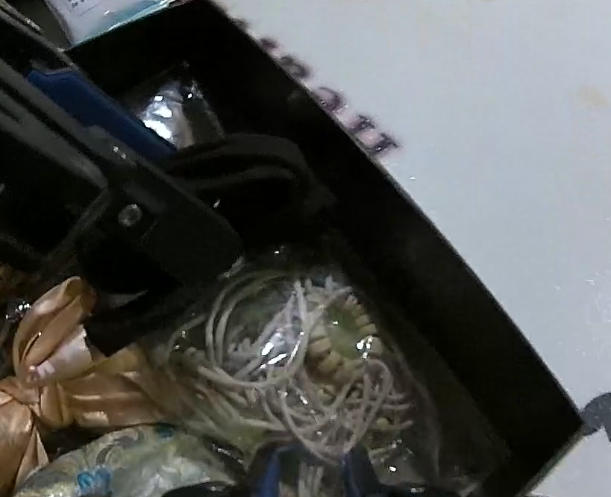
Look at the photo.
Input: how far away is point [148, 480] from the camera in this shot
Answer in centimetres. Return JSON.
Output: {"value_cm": 13.9}
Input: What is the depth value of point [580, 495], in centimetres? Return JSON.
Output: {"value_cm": 18.2}
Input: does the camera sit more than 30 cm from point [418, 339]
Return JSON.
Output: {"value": false}
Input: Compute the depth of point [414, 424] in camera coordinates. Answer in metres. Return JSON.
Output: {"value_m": 0.170}
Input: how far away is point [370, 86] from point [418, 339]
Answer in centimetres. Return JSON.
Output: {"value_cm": 14.5}
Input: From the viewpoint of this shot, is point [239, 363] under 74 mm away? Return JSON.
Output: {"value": false}
